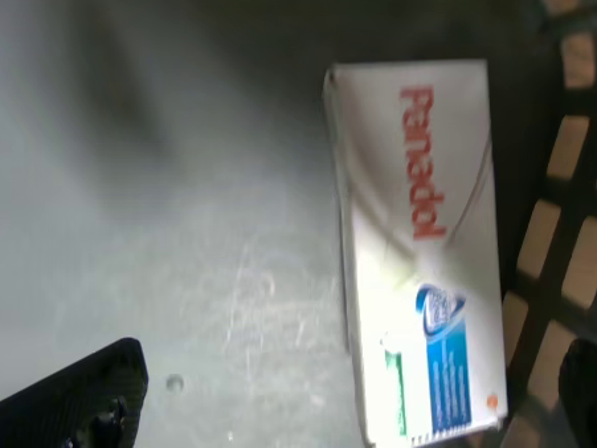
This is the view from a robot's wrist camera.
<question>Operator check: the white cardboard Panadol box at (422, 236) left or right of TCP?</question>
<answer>Right.</answer>
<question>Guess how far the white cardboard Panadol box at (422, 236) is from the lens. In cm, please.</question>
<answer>13.8 cm.</answer>
